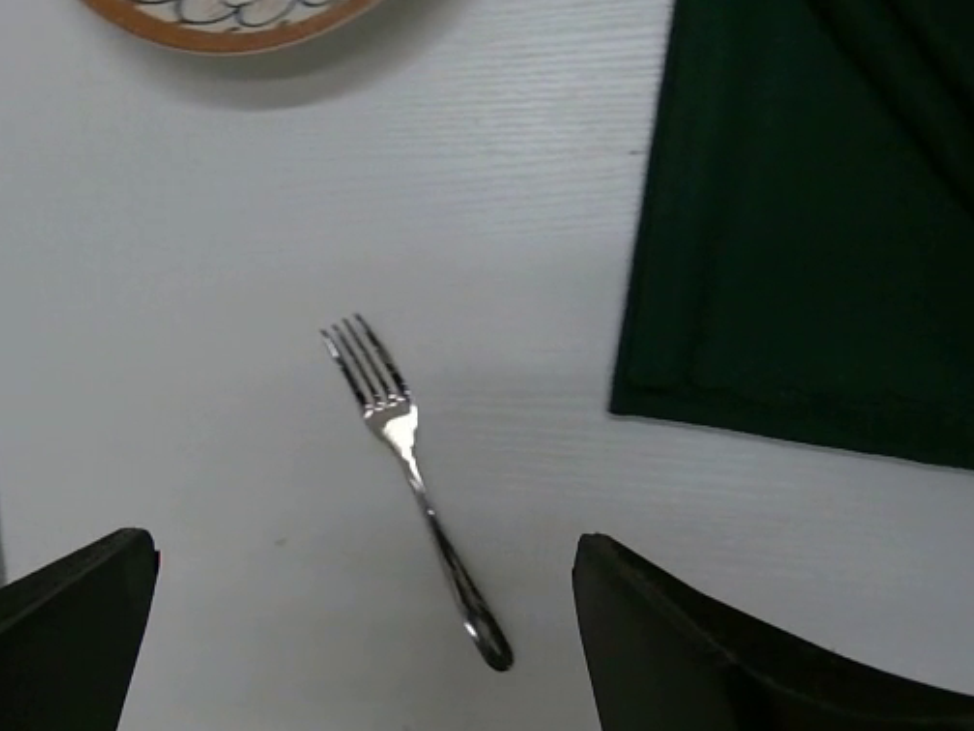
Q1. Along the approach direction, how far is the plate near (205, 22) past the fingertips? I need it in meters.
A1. 0.239 meters

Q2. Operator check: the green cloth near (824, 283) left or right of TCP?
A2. Right

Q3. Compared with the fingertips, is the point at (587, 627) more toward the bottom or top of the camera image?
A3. Bottom

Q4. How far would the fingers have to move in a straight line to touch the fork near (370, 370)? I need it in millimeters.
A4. 183 millimeters

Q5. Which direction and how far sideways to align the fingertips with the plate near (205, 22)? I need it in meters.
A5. Left by 0.068 meters

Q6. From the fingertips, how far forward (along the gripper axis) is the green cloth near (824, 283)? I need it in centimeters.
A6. 13.7 centimeters

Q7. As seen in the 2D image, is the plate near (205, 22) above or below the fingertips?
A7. Above

